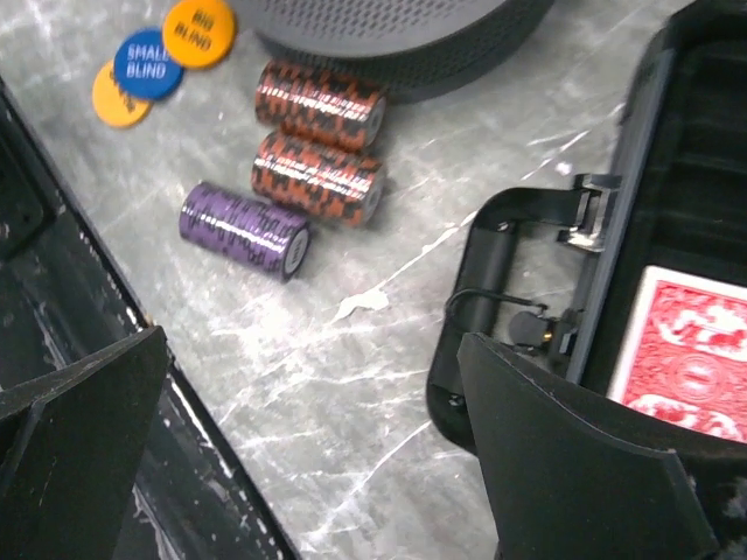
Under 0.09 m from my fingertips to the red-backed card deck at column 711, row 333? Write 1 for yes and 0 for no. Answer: 0
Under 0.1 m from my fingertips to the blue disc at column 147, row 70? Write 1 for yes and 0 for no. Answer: 0
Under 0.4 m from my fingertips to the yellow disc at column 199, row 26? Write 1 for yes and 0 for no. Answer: 1
